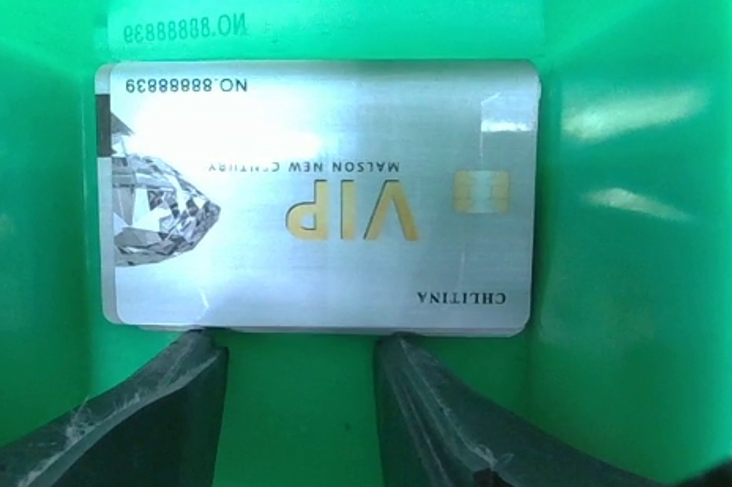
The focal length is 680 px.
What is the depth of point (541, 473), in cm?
7.3
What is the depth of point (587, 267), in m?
0.117
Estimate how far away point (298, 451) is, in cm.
15.0
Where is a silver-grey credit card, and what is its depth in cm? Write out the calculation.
Pixel: (316, 185)
Edge pixels: (98, 198), (534, 198)
Span in pixels = 534 - 98 = 436 px
Actual span ≈ 8.5 cm
Distance = focal length × actual span / span in pixels = 680 × 8.5 / 436 = 13.3 cm
